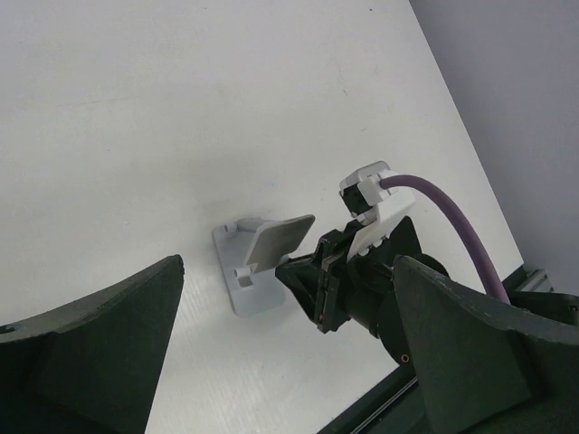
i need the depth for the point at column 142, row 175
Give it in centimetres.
In camera coordinates, the point at column 142, row 175 has a depth of 38.9 centimetres.
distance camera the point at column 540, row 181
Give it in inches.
The point at column 540, row 181 appears at a camera distance of 27.3 inches.
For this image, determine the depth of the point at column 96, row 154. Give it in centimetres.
From the lens, the point at column 96, row 154 is about 37.1 centimetres away.
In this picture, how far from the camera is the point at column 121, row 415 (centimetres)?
From the lens, the point at column 121, row 415 is about 9.6 centimetres away.
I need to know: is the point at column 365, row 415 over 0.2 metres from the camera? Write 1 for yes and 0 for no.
1
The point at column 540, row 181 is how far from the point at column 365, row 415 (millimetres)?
The vector from the point at column 365, row 415 to the point at column 540, row 181 has a length of 568 millimetres.
